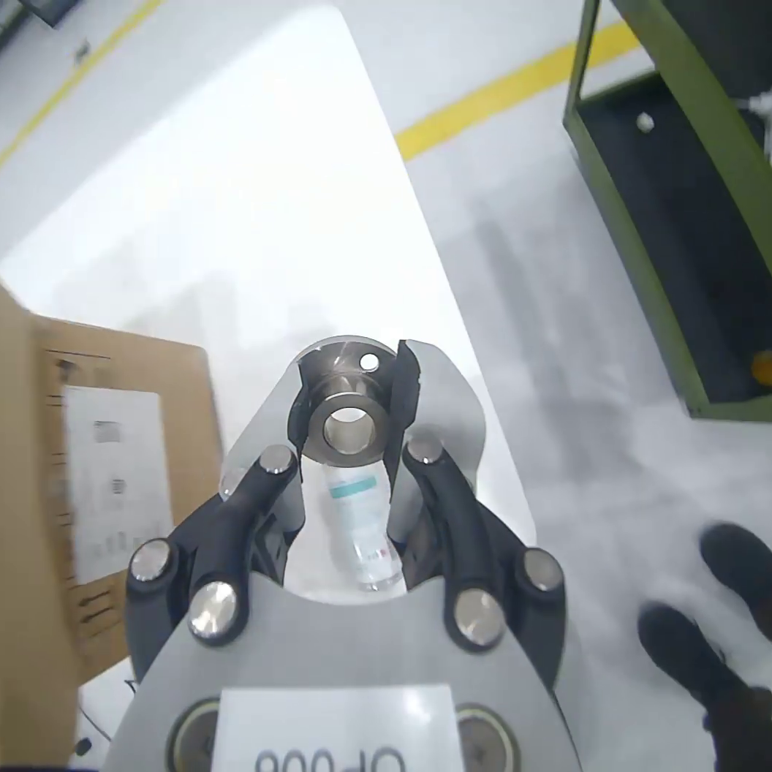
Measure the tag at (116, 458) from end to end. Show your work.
True size ≈ 12.7 cm
Edges: (111, 390), (125, 568)
Size in pixels = √((125 − 111)² + (568 − 390)²) = 179 px
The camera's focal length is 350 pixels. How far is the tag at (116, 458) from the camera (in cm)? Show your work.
Depth = focal length × true size ÷ size in pixels = 350 × 12.7 ÷ 179 = 24.8 cm
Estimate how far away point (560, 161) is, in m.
0.812
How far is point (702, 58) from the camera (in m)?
0.323
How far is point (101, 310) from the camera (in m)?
0.435
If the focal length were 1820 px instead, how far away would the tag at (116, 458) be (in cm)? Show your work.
Depth = focal length × true size ÷ size in pixels = 1820 × 12.7 ÷ 179 = 129.1 cm
